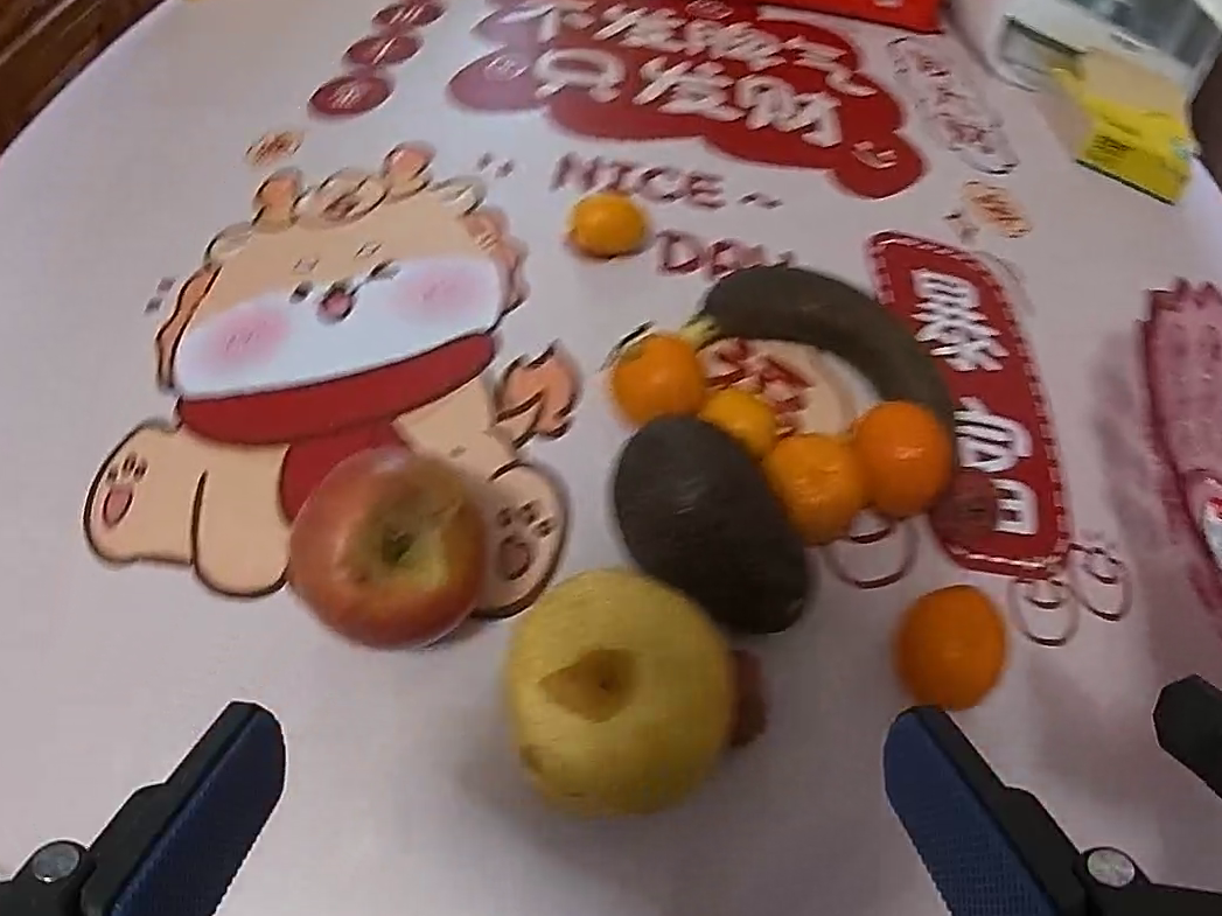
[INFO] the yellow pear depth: 18.6cm.
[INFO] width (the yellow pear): 6.4cm.
